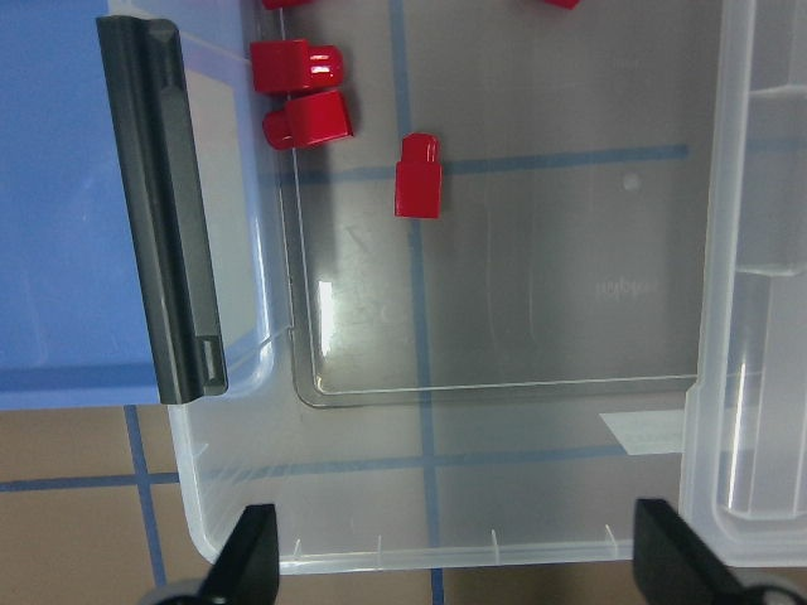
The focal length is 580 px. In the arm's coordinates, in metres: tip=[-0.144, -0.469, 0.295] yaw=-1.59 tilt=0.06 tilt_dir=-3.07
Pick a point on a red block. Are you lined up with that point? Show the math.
Red block: pixel (419, 170)
Where the gripper would land: (423, 313)
Error right in the picture ≈ -0.003 m
Error up in the picture ≈ 0.106 m
Picture right, in the arm's axes = (cos(yaw), sin(yaw)) = (cos(-1.59), sin(-1.59)) = (-0.019, -1.000)
Picture up, in the arm's axes = (-sin(yaw), cos(yaw)) = (1.000, -0.019)
Move = error right · picture right + error up · picture up = -0.003 · (-0.019, -1.000) + 0.106 · (1.000, -0.019) = (0.106, 0.001) m
Goal = tip + move = (-0.144, -0.469) + (0.106, 0.001) = (-0.038, -0.468) m
Distance to move = √(0.106² + 0.001²) = 0.106 m
Lined up (within 0.02 m)? 0.106 ≥ 0.02, so no
